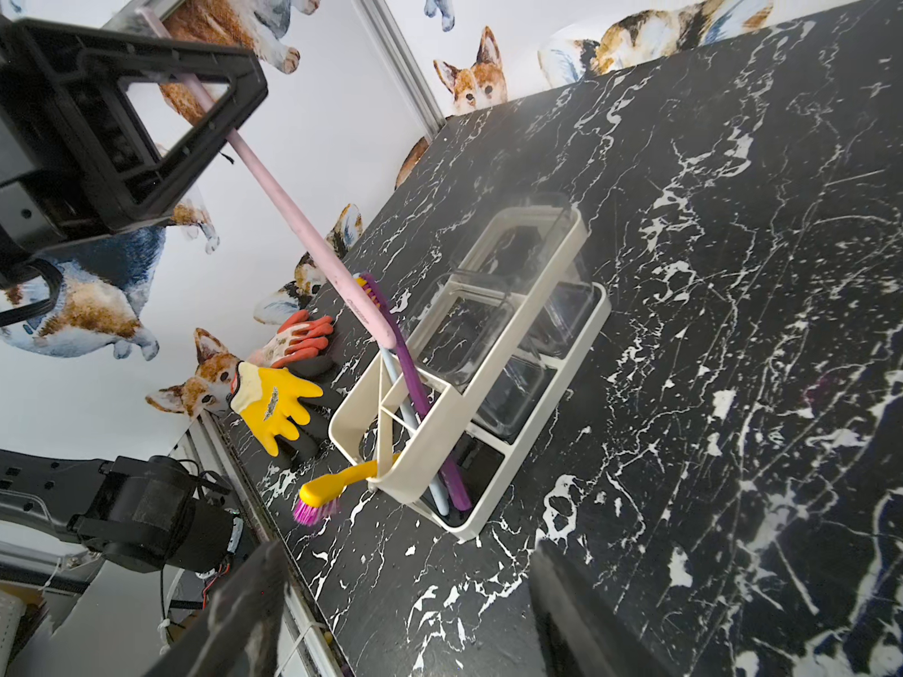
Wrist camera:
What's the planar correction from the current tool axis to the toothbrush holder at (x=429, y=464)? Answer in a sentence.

To line the gripper up with the toothbrush holder at (x=429, y=464) in its own frame, it should move 1.2 cm to the right and 7.9 cm down.

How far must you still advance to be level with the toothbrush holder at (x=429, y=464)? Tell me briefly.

11.5 cm more.

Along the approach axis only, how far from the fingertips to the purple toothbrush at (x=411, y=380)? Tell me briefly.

About 14.5 cm.

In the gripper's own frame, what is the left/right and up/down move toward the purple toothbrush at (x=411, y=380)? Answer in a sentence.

The gripper should go 0.1 cm to the right and 4.2 cm down.

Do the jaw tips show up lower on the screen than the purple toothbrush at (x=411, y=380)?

Yes.

